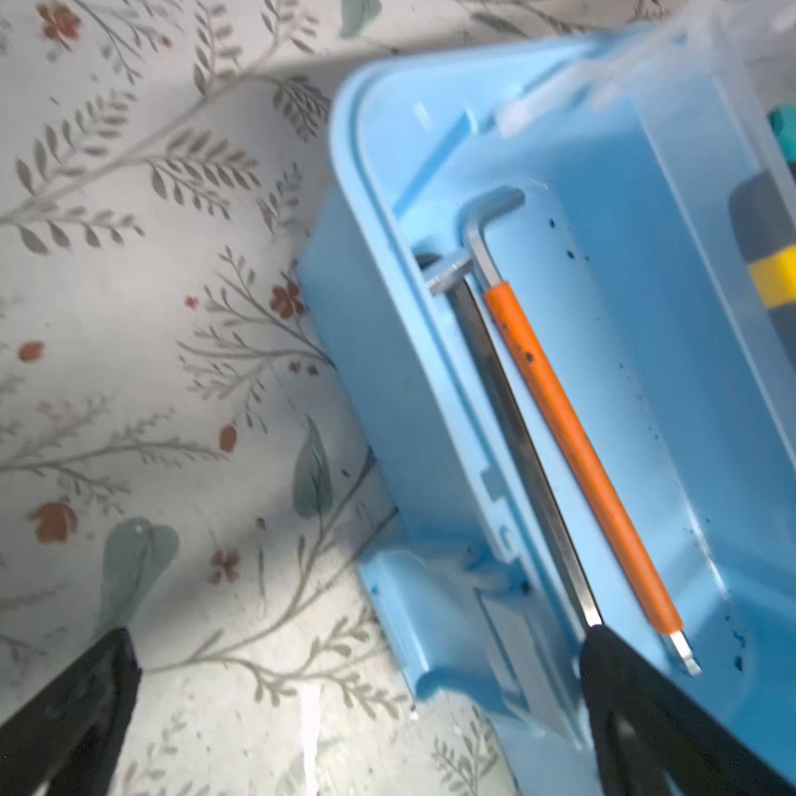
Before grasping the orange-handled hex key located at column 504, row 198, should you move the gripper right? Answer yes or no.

yes

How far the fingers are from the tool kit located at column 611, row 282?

approximately 7.6 inches

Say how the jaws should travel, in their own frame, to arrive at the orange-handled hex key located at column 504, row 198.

2.7 inches to the right, 2.8 inches up, 6.0 inches forward

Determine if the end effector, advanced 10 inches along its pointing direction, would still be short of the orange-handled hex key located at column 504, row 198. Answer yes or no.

no

